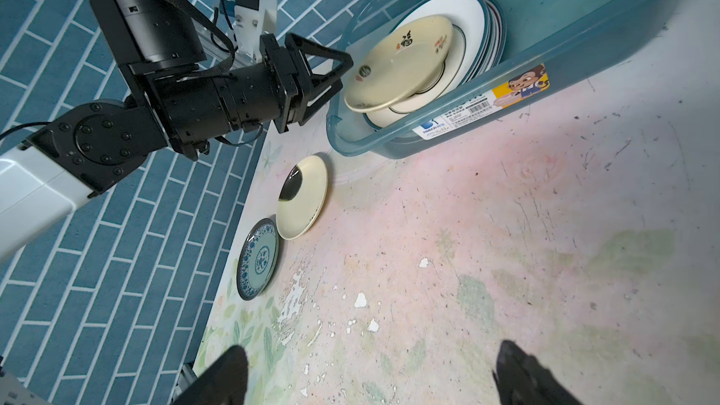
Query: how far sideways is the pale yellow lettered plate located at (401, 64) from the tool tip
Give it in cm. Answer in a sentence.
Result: Measured left/right from the fingertips, the pale yellow lettered plate located at (401, 64) sits 4.5 cm to the right.
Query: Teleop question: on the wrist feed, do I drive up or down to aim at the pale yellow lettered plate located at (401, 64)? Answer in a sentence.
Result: For the jaws to point directly at the pale yellow lettered plate located at (401, 64), the camera frame direction is up.
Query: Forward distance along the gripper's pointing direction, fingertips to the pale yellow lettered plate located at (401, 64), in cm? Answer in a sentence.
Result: Ignoring sideways offset, the pale yellow lettered plate located at (401, 64) is ahead of the fingertips along the gripper's pointing direction by 32.2 cm.
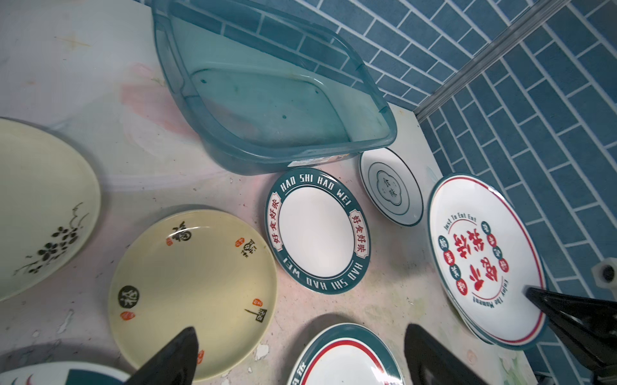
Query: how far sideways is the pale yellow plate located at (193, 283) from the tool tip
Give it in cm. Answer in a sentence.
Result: Measured left/right from the fingertips, the pale yellow plate located at (193, 283) sits 11.2 cm to the left.
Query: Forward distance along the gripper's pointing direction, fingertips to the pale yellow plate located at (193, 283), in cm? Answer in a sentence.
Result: Ignoring sideways offset, the pale yellow plate located at (193, 283) is ahead of the fingertips along the gripper's pointing direction by 10.4 cm.
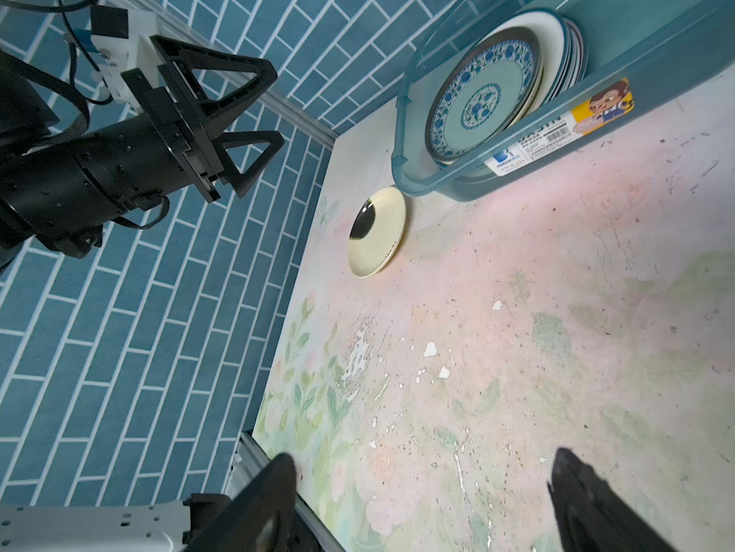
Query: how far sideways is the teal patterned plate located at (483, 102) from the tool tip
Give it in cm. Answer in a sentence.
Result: Measured left/right from the fingertips, the teal patterned plate located at (483, 102) sits 7.8 cm to the right.
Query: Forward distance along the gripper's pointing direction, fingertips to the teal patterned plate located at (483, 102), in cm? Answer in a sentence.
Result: Ignoring sideways offset, the teal patterned plate located at (483, 102) is ahead of the fingertips along the gripper's pointing direction by 35.6 cm.
